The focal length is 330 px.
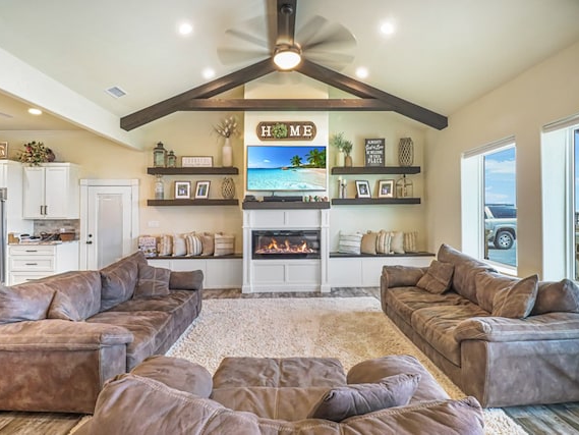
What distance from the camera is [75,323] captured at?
7.54 feet

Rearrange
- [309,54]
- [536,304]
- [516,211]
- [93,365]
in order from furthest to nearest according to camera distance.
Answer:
[309,54]
[516,211]
[536,304]
[93,365]

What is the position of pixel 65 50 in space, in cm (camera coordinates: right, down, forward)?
(-244, -182, 362)

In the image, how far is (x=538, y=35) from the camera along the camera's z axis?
10.4 feet

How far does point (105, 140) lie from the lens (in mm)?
6373

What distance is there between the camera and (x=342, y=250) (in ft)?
20.8

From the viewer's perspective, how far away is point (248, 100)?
5525mm

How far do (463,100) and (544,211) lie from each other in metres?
2.15

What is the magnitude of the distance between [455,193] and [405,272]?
6.51 ft

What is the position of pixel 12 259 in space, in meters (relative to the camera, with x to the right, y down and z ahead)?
(-4.62, 0.70, 5.55)

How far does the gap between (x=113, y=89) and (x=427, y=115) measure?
4.88 m

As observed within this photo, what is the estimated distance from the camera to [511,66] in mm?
3744

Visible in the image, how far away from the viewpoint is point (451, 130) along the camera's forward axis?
5.50 metres

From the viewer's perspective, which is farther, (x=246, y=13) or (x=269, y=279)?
(x=269, y=279)

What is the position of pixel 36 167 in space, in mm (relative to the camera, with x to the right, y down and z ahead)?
(-4482, -882, 5886)

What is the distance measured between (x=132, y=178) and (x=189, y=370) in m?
5.68

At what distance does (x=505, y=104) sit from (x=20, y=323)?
5313 millimetres

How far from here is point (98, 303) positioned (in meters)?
3.15

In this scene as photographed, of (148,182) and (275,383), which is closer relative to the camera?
(275,383)

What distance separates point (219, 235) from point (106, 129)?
2.51m

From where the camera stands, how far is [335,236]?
6.54 meters

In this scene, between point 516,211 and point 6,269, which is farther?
point 6,269

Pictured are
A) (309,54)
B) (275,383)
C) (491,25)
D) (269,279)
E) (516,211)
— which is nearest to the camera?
(275,383)
